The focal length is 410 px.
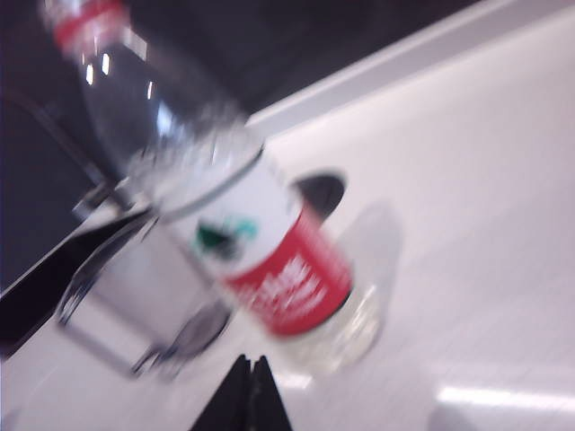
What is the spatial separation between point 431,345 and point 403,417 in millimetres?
41

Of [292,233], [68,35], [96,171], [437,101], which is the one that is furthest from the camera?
[96,171]

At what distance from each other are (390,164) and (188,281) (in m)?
0.232

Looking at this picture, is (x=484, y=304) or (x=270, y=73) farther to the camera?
(x=270, y=73)

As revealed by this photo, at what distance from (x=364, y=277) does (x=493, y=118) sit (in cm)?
21.7

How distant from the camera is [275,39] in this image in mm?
669

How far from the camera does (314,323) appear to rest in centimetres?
21.8

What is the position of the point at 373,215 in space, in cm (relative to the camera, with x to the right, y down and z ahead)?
(7.1, 0.1, 35.7)

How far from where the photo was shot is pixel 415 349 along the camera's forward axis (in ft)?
0.711

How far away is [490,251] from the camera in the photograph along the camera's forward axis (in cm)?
24.6

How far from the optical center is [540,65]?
0.430 meters

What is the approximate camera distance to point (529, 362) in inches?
7.05

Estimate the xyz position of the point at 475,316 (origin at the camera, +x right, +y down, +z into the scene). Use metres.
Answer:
(0.095, 0.053, 0.214)

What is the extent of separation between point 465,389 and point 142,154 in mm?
178

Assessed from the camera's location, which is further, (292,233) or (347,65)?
(347,65)

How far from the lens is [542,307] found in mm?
198

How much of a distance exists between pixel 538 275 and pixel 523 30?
436mm

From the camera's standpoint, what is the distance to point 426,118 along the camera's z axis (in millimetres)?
476

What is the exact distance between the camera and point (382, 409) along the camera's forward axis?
19.9cm

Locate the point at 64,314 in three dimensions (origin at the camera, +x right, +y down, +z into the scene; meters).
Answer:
(-0.163, 0.072, 0.294)

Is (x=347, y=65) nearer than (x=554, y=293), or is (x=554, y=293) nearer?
(x=554, y=293)

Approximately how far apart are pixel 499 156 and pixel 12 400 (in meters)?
0.544

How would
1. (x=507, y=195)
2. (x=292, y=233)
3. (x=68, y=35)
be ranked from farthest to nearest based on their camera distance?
(x=507, y=195) > (x=292, y=233) > (x=68, y=35)
